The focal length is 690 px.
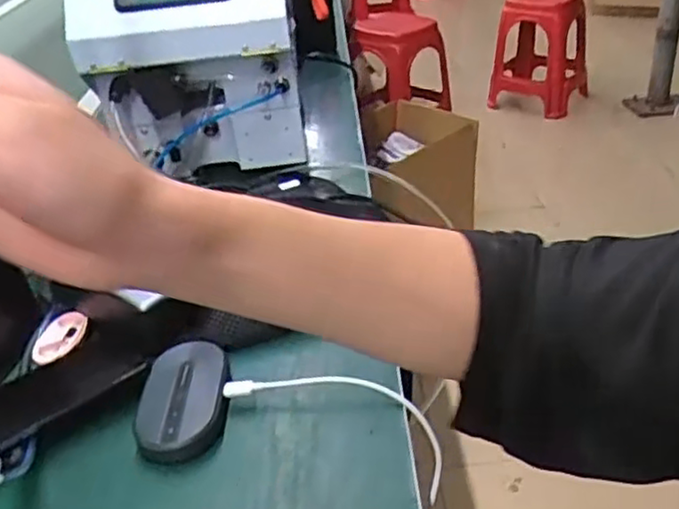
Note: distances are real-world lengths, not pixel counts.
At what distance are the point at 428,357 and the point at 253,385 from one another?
168mm

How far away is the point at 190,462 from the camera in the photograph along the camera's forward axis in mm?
463

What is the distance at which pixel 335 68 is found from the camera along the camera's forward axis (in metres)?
1.139

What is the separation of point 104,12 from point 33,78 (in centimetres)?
48.6

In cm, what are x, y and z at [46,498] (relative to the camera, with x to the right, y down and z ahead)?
(-18.3, 15.3, 44.0)

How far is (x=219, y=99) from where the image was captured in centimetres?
75.6

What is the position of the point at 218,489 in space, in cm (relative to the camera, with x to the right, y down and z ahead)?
(-7.6, 14.9, 43.9)

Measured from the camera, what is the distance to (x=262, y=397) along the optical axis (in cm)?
50.3

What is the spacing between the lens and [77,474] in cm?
45.3

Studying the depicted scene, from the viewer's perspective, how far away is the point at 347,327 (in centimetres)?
34.6

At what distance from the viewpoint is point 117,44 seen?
2.238ft

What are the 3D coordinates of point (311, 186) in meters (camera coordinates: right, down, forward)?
(-0.029, -0.069, 0.701)

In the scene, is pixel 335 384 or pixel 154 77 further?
pixel 154 77

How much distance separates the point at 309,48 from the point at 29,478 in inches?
40.42

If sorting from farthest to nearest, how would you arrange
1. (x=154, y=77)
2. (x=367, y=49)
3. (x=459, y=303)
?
(x=367, y=49)
(x=154, y=77)
(x=459, y=303)

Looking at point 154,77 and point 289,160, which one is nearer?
point 154,77

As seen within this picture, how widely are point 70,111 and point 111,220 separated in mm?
40

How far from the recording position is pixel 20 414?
52.3 centimetres

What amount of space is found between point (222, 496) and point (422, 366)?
0.521ft

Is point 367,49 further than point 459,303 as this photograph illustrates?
Yes

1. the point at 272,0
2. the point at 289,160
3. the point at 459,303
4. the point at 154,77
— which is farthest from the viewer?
the point at 272,0

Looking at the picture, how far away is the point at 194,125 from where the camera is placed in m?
0.745

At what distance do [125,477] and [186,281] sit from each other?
0.227 meters
